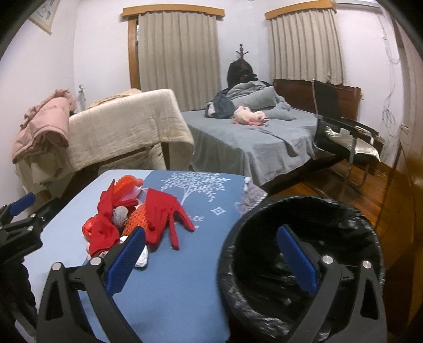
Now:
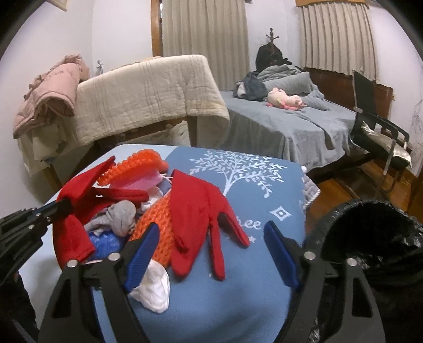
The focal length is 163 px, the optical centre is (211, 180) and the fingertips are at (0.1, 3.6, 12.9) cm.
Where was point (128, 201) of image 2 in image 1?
[123, 206]
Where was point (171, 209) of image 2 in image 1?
[146, 210]
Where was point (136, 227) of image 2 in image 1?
[128, 221]
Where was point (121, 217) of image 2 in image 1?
[120, 214]
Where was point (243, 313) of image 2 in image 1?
[189, 268]
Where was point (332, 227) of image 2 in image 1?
[254, 217]
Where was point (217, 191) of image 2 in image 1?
[174, 199]
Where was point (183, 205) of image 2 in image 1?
[153, 207]
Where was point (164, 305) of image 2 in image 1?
[144, 263]
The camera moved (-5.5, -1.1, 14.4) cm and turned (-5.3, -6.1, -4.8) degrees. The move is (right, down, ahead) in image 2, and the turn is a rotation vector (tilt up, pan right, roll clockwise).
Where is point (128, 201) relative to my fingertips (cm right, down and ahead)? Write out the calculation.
Match in image 1: (123, 206)
Lens distortion: too large to triangulate
Estimated depth ≈ 18.0 cm
Right of the camera ≈ -10.1 cm
Down from the camera ≈ 2.6 cm
From the fingertips = (right, down, depth) - fingertips = (-10.1, 2.6, 18.0) - (0.1, 3.6, 12.9) = (-10.2, -1.0, 5.1) cm
Between the fingers? no
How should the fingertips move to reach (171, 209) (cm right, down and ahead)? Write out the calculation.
Match in image 1: (146, 210)
Lens distortion: too large to triangulate
Estimated depth ≈ 17.2 cm
Right of the camera ≈ -4.4 cm
Down from the camera ≈ 3.2 cm
From the fingertips = (right, down, depth) - fingertips = (-4.4, 3.2, 17.2) - (0.1, 3.6, 12.9) = (-4.5, -0.4, 4.3) cm
Between the fingers? no
